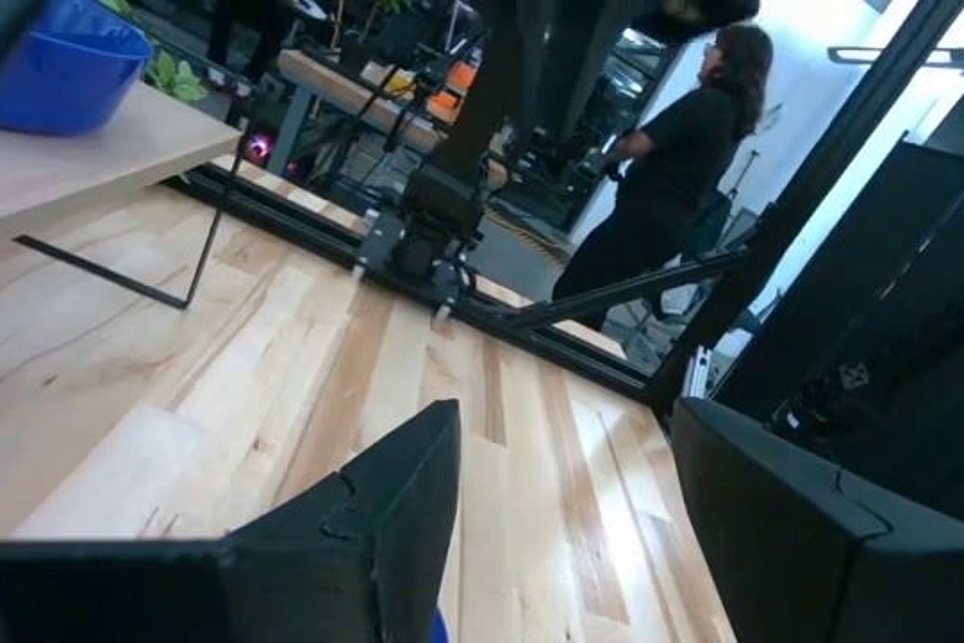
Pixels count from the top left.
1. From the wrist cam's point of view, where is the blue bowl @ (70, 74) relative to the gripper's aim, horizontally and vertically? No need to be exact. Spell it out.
Left: twenty-one centimetres, up: seven centimetres.
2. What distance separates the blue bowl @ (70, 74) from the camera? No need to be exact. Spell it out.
Twenty-five centimetres.
